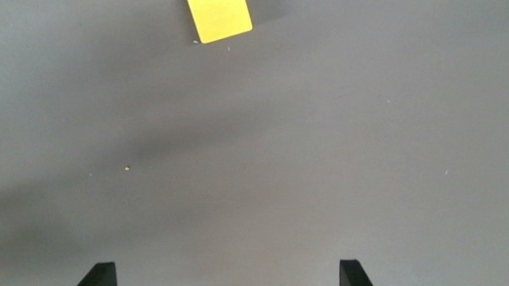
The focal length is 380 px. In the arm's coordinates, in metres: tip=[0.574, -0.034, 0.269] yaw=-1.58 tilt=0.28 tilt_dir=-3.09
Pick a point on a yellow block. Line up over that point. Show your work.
Yellow block: pixel (220, 8)
Spot straight below the gripper: (236, 88)
Gap right in the picture ≈ -0.012 m
Gap up in the picture ≈ 0.089 m
Picture right, in the arm's axes = (cos(yaw), sin(yaw)) = (cos(-1.58), sin(-1.58)) = (-0.009, -1.000)
Picture up, in the arm's axes = (-sin(yaw), cos(yaw)) = (1.000, -0.009)
Move = gap right × picture right + gap up × picture up = -0.012 × (-0.009, -1.000) + 0.089 × (1.000, -0.009) = (0.089, 0.011) m
Goal = tip + move = (0.574, -0.034) + (0.089, 0.011) = (0.663, -0.023) m
Length of the move = √(0.089² + 0.011²) = 0.090 m
Already lined up (within 0.02 m)? 0.090 ≥ 0.02, so no
